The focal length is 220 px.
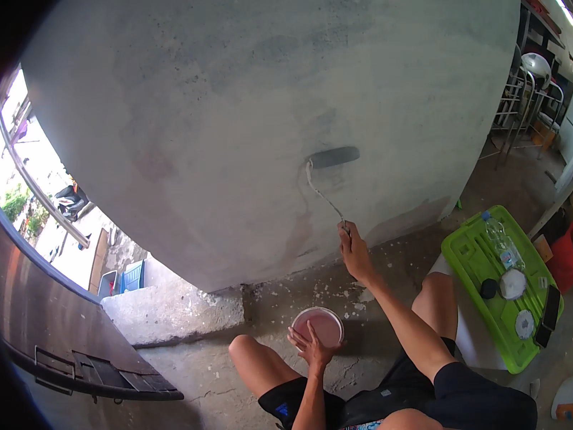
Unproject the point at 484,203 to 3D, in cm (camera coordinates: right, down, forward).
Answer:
(117.2, -7.8, 93.0)

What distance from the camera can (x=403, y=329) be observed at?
358mm

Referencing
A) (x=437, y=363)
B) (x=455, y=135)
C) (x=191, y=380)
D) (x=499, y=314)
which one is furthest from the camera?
(x=191, y=380)

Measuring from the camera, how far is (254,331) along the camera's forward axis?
2.694ft

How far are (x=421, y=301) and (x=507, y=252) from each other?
326mm

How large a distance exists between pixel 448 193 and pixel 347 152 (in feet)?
2.02

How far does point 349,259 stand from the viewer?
479 mm

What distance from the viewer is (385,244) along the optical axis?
91.7 cm

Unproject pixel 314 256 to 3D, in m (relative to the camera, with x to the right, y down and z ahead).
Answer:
(0.108, 0.166, 0.863)

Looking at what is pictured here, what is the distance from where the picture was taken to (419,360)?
30.9cm

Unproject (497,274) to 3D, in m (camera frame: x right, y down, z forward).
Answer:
(0.617, 0.180, 0.414)

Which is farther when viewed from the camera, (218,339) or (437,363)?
(218,339)

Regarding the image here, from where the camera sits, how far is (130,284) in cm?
128.7

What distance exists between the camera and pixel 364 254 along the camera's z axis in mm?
486

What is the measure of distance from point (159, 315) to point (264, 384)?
71.9cm

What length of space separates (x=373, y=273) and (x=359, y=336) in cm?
42.4

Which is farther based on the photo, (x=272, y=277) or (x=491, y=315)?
(x=272, y=277)

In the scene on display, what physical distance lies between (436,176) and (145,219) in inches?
36.60

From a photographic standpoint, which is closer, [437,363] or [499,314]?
[437,363]

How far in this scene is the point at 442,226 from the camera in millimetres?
894

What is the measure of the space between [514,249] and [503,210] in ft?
0.63

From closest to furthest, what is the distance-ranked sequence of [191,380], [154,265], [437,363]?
[437,363], [191,380], [154,265]

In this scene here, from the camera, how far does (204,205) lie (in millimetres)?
525
